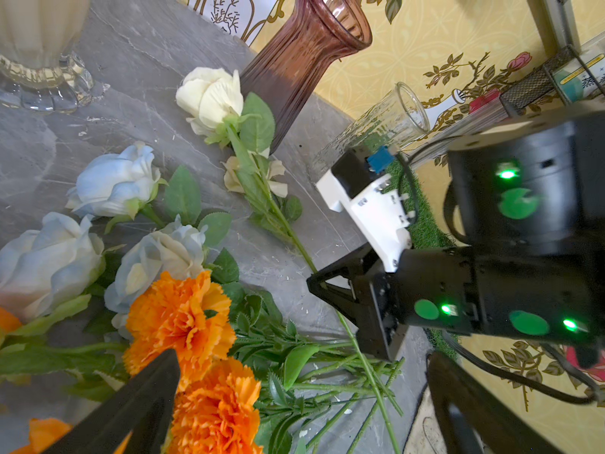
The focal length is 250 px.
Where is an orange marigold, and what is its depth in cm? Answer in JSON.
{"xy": [167, 322], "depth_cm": 14.9}
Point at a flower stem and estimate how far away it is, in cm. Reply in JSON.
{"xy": [147, 210], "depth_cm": 25.3}
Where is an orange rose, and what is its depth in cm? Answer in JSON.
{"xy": [48, 429], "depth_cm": 11.3}
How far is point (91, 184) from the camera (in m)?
0.203
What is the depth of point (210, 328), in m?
0.150
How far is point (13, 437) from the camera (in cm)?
17.3
